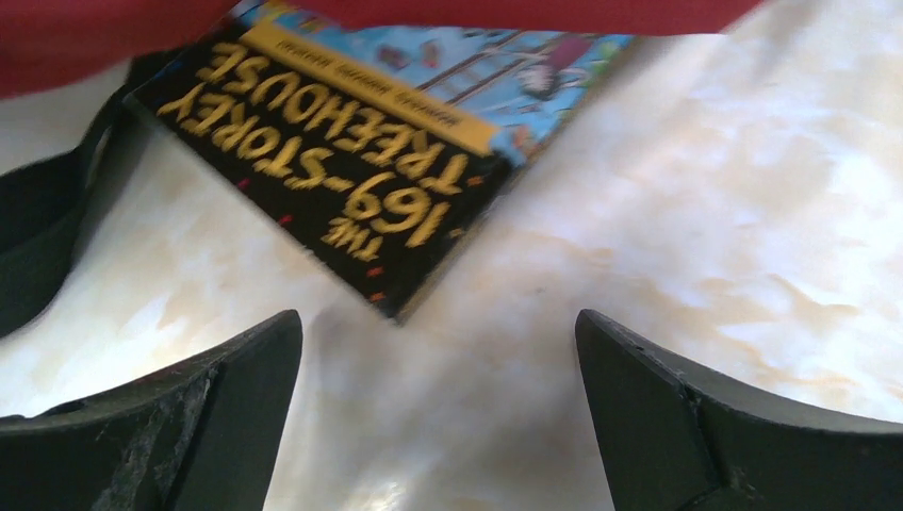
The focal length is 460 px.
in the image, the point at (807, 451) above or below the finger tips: below
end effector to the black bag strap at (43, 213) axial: 4.0 cm
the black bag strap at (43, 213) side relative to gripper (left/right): left
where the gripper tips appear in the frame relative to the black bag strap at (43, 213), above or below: below
